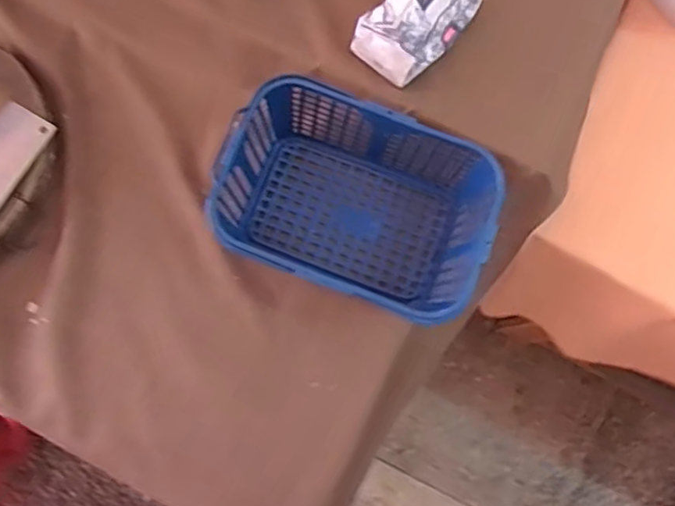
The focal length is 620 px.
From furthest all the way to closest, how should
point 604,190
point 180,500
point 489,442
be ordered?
point 489,442 > point 604,190 > point 180,500

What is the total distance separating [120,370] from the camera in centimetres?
80.4

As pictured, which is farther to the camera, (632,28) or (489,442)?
(489,442)

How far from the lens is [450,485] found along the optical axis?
148.0 cm

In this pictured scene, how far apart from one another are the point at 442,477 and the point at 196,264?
3.029ft

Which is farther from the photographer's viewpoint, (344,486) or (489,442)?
(489,442)

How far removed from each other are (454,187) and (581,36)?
27.1 centimetres

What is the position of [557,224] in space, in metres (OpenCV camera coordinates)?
(0.318, -0.042, 0.913)

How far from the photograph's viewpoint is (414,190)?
2.918 feet

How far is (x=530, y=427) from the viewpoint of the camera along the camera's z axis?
1529 millimetres

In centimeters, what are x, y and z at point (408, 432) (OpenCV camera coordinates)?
(16.5, 41.8, 148.1)

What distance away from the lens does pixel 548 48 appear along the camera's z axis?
2.809 ft

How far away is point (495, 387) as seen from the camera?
5.068 ft

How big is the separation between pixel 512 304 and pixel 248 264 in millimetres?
536

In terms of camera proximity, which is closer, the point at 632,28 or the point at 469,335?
the point at 632,28

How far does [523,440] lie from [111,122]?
1.19m

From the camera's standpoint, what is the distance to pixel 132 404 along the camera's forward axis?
802 mm

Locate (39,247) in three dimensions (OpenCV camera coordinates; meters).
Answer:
(-0.402, -0.008, 0.826)

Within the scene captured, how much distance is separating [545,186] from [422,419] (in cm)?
80.9

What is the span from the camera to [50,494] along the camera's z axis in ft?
4.65

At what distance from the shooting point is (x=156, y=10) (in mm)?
863

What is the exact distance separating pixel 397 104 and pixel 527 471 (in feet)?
3.43

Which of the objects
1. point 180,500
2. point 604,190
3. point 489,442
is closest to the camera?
point 180,500
